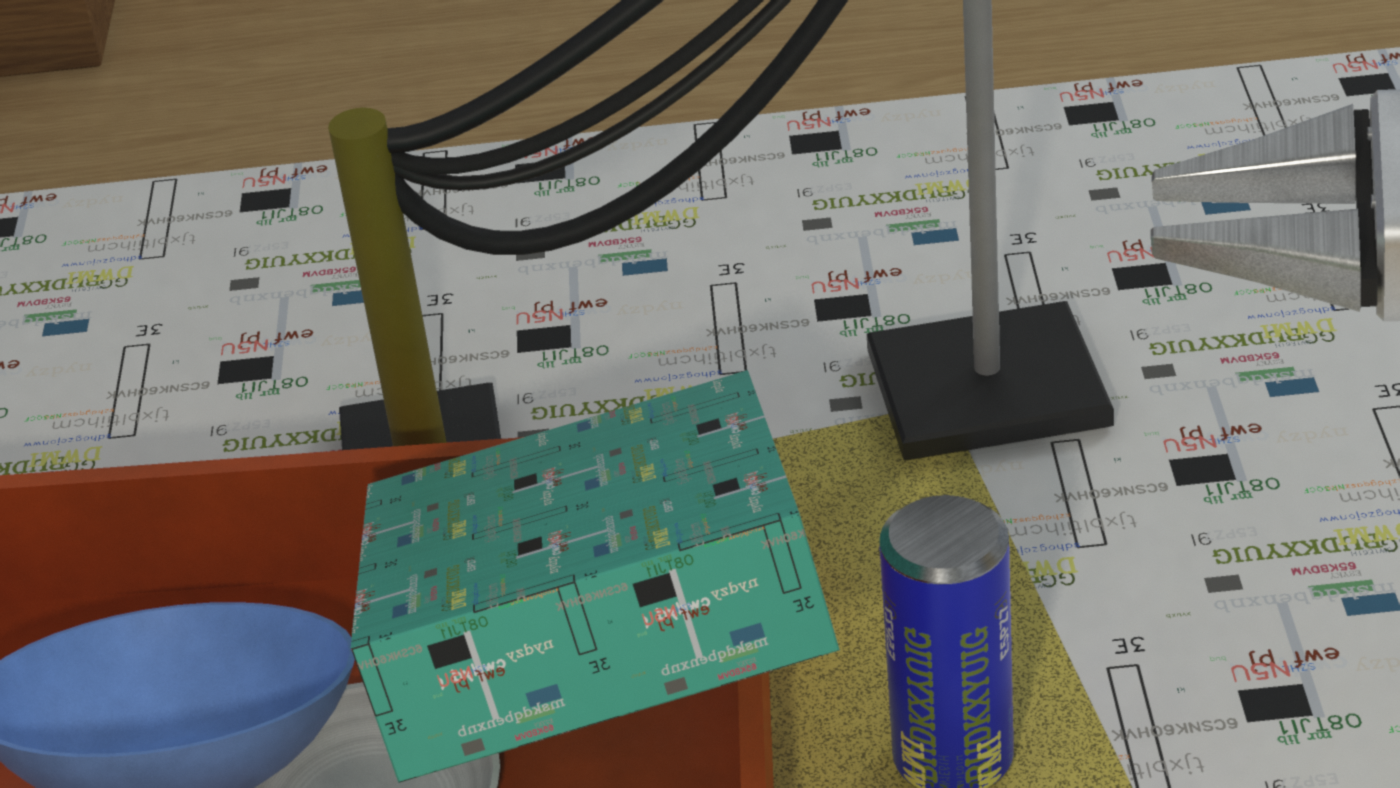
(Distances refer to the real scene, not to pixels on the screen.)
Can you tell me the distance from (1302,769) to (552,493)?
0.346 metres

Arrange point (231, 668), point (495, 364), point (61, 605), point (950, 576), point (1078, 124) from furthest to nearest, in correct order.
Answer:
point (1078, 124) → point (495, 364) → point (61, 605) → point (231, 668) → point (950, 576)

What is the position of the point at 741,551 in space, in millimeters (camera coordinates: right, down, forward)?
(16, 60, 1043)

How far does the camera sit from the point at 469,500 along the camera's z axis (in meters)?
1.168

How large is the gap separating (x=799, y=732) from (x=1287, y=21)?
2.091 m

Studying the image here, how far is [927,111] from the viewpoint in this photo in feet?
5.292

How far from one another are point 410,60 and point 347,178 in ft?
6.596

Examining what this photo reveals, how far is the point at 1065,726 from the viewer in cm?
121.8

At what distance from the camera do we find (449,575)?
3.566ft

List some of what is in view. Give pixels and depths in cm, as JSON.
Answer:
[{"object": "bowl", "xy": [172, 697], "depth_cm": 124.0}]

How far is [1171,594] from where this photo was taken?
1278 millimetres

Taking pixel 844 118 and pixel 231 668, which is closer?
pixel 231 668

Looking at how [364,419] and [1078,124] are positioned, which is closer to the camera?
[364,419]

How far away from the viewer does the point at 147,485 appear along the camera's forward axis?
1.294m

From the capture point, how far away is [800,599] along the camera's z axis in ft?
3.448

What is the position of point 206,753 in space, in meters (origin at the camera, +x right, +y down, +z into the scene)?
(-0.199, 0.145, 1.107)

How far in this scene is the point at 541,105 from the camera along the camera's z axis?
10.295 ft

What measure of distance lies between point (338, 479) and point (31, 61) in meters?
2.126
